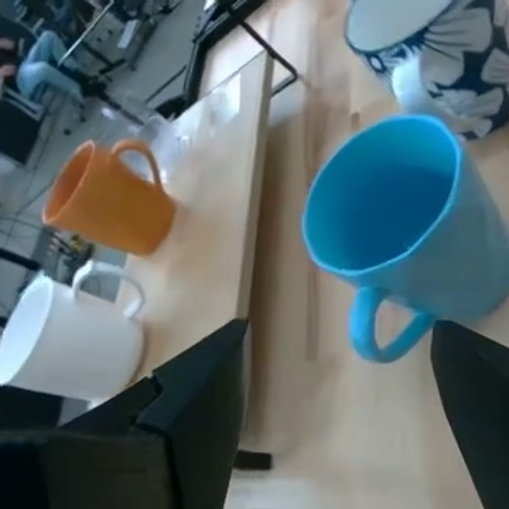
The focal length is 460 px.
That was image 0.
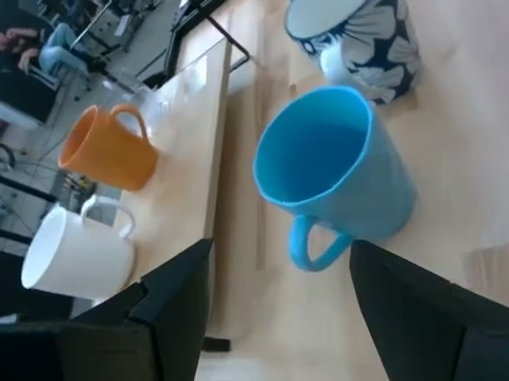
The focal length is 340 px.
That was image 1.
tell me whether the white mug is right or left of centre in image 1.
Left
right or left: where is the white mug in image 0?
Left
